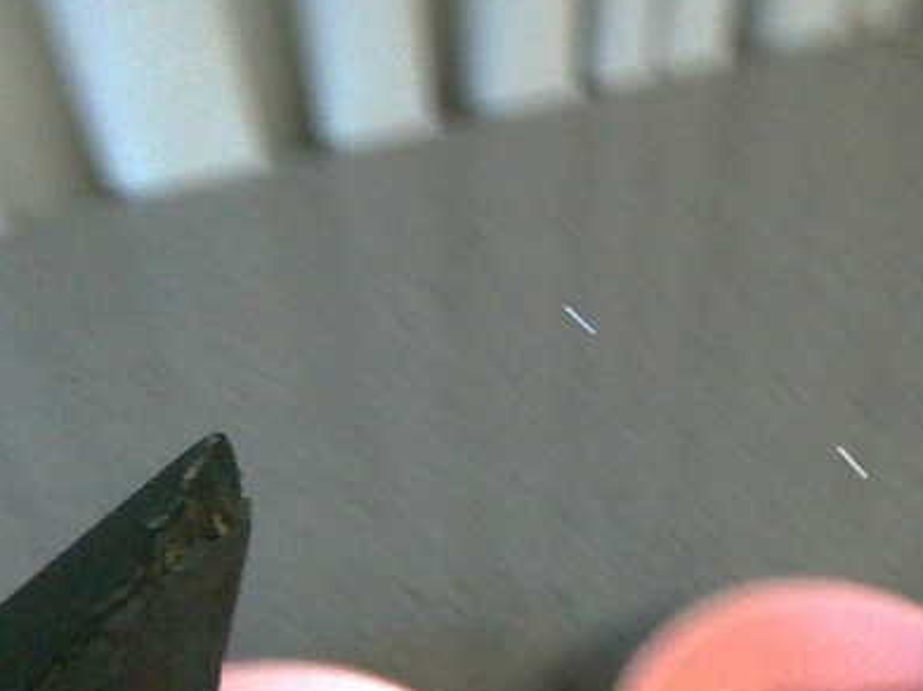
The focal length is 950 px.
The move that takes the tool tip to the bowl @ (768, 661), in its own frame, is 7 centimetres right, 18 centimetres down and 11 centimetres forward.
